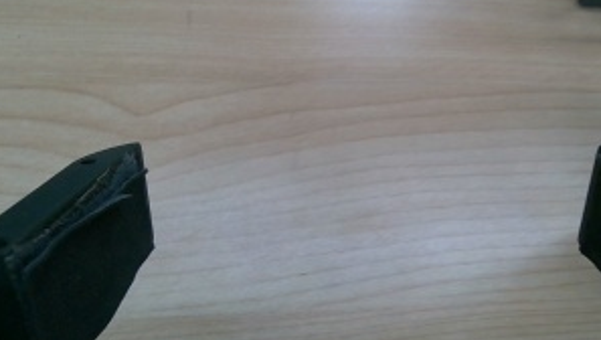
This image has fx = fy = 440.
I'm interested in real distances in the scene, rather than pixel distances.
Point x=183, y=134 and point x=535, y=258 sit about 5.2 inches from each other.
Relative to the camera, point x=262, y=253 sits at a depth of 5.7 inches.
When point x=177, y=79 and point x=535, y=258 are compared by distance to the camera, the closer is point x=535, y=258.
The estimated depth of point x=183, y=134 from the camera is 6.5 inches.
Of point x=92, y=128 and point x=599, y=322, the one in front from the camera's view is point x=599, y=322.
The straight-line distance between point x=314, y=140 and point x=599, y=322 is 4.5 inches.
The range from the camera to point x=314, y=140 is 6.5 inches.
